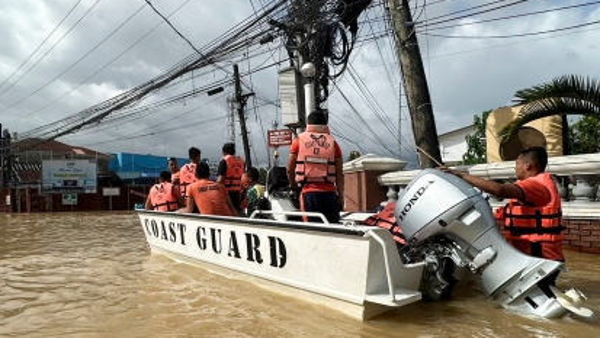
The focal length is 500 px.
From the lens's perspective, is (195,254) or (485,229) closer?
(485,229)

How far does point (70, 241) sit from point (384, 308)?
9480 millimetres

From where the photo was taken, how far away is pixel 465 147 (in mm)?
29192

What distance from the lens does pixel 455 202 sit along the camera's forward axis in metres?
3.59

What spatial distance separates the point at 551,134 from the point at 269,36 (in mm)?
6297

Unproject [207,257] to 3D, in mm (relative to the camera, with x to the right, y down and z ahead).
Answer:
(-1074, 1015, 5686)

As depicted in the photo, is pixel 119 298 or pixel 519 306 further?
pixel 119 298

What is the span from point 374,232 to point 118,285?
3258mm

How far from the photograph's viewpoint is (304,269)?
402 centimetres

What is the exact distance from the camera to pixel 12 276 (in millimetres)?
6139

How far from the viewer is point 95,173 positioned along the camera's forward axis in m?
33.4

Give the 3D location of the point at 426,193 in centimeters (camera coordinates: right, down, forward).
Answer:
(91, 18, 371)

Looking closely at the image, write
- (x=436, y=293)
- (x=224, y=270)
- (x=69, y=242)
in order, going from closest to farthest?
(x=436, y=293) < (x=224, y=270) < (x=69, y=242)

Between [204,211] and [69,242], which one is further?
[69,242]

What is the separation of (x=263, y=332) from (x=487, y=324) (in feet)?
4.94

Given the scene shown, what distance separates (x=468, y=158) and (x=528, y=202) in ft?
66.7

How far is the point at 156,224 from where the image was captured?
7.08 m

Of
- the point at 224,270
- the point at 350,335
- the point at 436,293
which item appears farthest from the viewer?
the point at 224,270

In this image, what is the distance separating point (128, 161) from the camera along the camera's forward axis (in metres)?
42.0

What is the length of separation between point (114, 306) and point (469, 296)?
9.87ft

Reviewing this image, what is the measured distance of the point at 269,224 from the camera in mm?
4264

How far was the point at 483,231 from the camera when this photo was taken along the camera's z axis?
3.62 meters

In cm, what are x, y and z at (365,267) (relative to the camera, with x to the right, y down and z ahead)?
(43, 66, 339)
